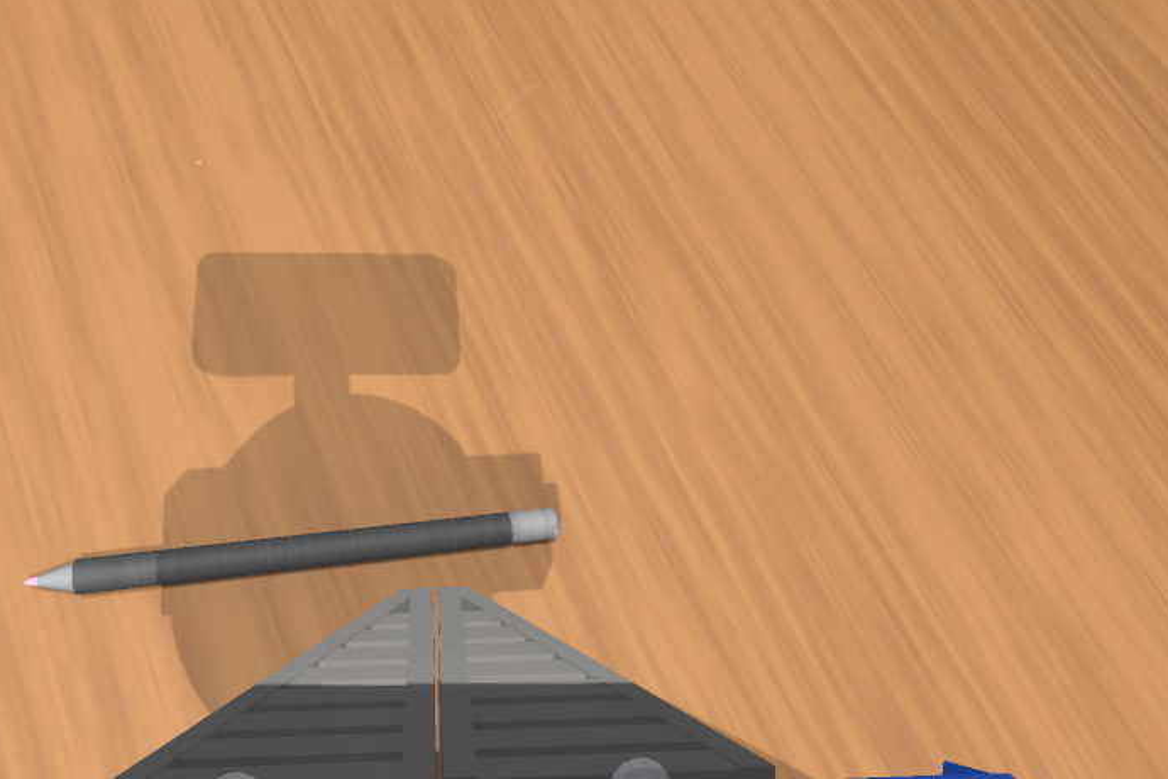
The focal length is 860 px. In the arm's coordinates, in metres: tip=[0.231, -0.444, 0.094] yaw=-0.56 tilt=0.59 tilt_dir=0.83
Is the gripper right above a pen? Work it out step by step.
Pen: pixel (300, 551)
Going straight down, the gripper lands at: (384, 679)
Error right in the picture ≈ -0.022 m
Error up in the picture ≈ 0.031 m
Picture right, in the arm's axes = (cos(yaw), sin(yaw)) = (cos(-0.56), sin(-0.56)) = (0.847, -0.531)
Picture up, in the arm's axes = (-sin(yaw), cos(yaw)) = (0.531, 0.847)
Move = error right * picture right + error up * picture up = -0.022 * (0.847, -0.531) + 0.031 * (0.531, 0.847) = (-0.002, 0.038) m
Target = tip + move = (0.231, -0.444) + (-0.002, 0.038) = (0.229, -0.406) m
Length of the move = sqrt((-0.002)^2 + 0.038^2) = 0.038 m
Lined up (within 0.02 m)? 0.038 >= 0.02, so no
